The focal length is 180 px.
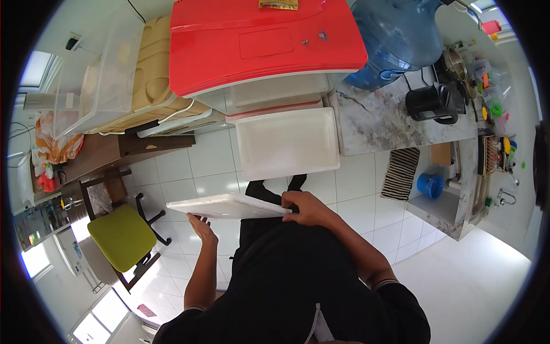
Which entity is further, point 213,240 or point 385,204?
point 385,204

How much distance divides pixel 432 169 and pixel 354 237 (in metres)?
1.601

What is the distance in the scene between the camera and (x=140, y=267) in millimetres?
1024

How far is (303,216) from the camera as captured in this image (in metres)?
0.427

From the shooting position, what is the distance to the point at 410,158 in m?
1.324

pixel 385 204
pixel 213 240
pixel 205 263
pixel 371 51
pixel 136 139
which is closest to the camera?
pixel 371 51

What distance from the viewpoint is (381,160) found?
1340 millimetres

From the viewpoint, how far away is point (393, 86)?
22.05 inches

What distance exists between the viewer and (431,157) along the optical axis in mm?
1278

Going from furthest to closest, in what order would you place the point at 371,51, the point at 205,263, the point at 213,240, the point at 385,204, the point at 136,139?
the point at 385,204 > the point at 136,139 > the point at 213,240 > the point at 205,263 > the point at 371,51

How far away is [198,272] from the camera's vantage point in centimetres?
41.6

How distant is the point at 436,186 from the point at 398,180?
44.0cm

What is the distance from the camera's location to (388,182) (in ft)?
4.493

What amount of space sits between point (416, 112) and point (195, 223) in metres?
0.938

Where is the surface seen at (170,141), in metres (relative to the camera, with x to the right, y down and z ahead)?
(-0.666, -0.150, 0.935)

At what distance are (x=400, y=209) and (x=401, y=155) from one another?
0.549 metres

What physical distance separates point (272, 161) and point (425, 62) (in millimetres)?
702

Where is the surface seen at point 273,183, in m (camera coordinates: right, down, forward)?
(-0.032, 0.130, 1.348)

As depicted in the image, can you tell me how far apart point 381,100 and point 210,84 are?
0.612 meters

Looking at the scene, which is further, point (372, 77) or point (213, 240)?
point (213, 240)

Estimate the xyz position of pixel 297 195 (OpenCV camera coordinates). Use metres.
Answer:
(0.049, 0.076, 0.447)

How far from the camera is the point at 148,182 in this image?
1.375 meters
